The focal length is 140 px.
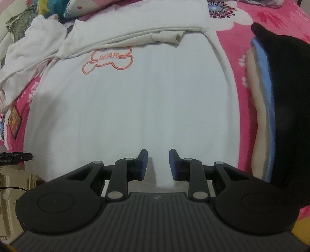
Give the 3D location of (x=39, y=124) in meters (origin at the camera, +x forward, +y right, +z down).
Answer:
(0.264, -0.290, -0.005)

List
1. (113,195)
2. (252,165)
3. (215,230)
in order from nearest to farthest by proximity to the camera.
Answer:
(215,230) < (113,195) < (252,165)

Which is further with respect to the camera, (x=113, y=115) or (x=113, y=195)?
(x=113, y=115)

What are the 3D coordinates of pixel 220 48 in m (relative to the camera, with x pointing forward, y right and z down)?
(0.214, 0.113, -0.140)

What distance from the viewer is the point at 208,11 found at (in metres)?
0.281

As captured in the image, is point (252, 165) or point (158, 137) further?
point (158, 137)

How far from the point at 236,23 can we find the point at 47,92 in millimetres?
522

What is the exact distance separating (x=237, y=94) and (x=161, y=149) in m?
0.137

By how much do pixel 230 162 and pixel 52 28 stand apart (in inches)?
25.94

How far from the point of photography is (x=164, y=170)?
0.571 feet

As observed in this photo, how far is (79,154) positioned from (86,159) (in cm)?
2.2

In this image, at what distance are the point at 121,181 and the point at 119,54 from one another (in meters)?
0.272

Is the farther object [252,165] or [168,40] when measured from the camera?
[168,40]

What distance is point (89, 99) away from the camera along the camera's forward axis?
246mm

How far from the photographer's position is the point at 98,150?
207 millimetres

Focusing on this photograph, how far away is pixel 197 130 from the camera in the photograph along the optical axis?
0.604 ft

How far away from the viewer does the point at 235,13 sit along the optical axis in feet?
0.879

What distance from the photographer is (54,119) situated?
255 mm

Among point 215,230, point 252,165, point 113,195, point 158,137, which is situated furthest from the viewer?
point 158,137

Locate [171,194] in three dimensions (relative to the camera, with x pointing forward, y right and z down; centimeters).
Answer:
(6.1, 0.6, 3.1)

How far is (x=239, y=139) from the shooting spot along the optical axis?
0.166m

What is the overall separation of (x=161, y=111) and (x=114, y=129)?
0.246ft

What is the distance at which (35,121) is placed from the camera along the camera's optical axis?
273 mm
